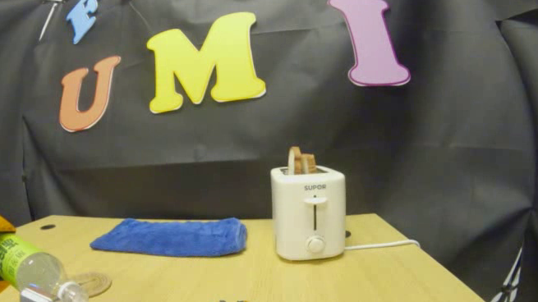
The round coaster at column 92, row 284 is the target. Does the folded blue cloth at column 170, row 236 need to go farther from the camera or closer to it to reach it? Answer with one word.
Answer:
closer
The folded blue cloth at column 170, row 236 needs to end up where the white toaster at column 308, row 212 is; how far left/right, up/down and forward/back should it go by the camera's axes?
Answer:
26.3 cm right / 7.7 cm up / 14.6 cm back
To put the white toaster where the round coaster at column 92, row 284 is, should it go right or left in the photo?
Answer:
left
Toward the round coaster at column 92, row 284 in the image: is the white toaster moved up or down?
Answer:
down
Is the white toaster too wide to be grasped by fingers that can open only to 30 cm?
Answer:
nope
